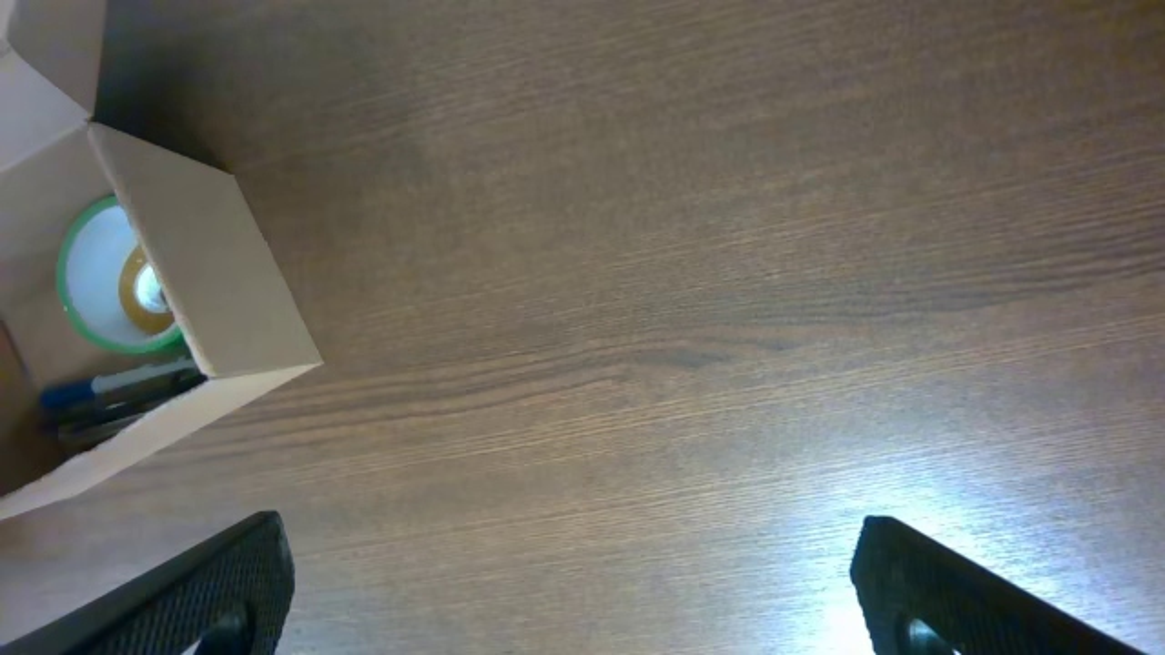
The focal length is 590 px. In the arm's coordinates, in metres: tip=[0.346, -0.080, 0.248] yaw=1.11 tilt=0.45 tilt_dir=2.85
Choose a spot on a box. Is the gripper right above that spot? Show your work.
Box: pixel (75, 162)
Going straight down, the gripper lands at: (615, 392)
Error right in the image: about -0.276 m
Error up in the image: about 0.121 m
Image right, in the arm's axes = (cos(yaw), sin(yaw)) = (cos(1.11), sin(1.11)) = (0.445, 0.896)
Image up, in the arm's axes = (-sin(yaw), cos(yaw)) = (-0.896, 0.445)
Move = error right * image right + error up * image up = -0.276 * (0.445, 0.896) + 0.121 * (-0.896, 0.445) = (-0.231, -0.193) m
Goal = tip + move = (0.346, -0.080) + (-0.231, -0.193) = (0.115, -0.273) m
Length of the move = sqrt((-0.231)^2 + (-0.193)^2) = 0.301 m
Lined up (within 0.02 m)? 0.301 >= 0.02, so no
